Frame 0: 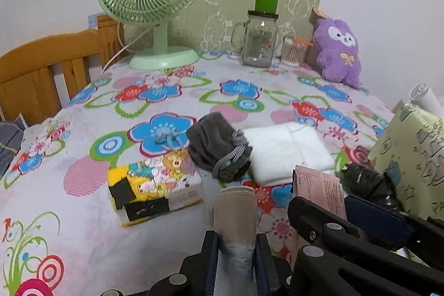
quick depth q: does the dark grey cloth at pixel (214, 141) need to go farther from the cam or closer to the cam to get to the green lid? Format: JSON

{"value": "farther"}

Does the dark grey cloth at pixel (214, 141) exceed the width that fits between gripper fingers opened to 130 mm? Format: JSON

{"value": false}

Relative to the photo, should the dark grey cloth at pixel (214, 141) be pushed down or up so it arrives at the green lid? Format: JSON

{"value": "up"}

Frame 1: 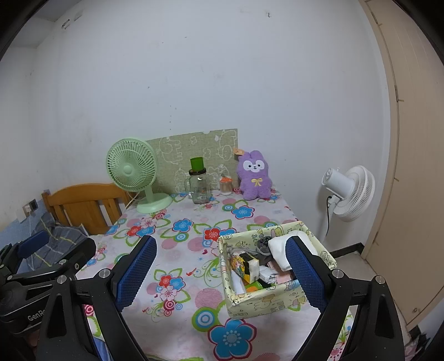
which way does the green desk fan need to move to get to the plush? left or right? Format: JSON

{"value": "right"}

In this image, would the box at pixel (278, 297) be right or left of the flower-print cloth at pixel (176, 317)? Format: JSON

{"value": "right"}

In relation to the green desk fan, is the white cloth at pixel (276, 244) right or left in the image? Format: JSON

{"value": "right"}

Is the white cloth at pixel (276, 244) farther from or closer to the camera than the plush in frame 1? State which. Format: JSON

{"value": "closer"}

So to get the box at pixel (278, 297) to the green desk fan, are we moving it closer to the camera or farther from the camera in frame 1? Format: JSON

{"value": "farther"}

